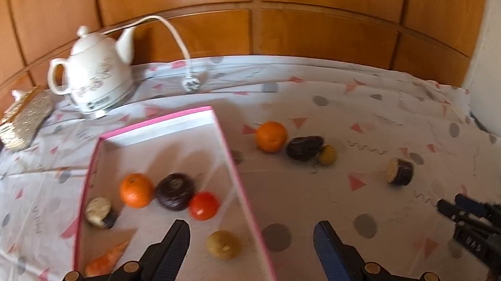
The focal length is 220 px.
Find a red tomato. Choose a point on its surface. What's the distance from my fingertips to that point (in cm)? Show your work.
Where the fingertips would meet: pixel (250, 222), depth ≈ 13.1 cm
Red tomato: pixel (204, 205), depth ≈ 20.7 cm
Forward = object depth - fingertip depth = 20.7 - 13.1 = 7.6 cm
Right of the fingertips ≈ -4.5 cm
Down from the fingertips ≈ 0.5 cm
Distance = sqrt(forward^2 + right^2 + down^2) = sqrt(7.6^2 + (-4.5)^2 + 0.5^2) = 8.8 cm
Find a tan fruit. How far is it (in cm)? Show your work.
Location: (223, 244)
Opposite edges: (211, 233), (236, 256)
Apparent size = sqrt((236 - 211)^2 + (256 - 233)^2) = 34 px
Real size ≈ 2.9 cm
Depth = focal length * real size / apparent size = 220 * 2.9 / 34 = 18.8 cm
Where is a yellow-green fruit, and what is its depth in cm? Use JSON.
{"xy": [328, 155], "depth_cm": 26.7}
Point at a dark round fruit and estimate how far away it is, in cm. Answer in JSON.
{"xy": [175, 191], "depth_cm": 21.6}
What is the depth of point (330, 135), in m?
0.32
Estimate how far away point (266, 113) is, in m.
0.35
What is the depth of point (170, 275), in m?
0.08
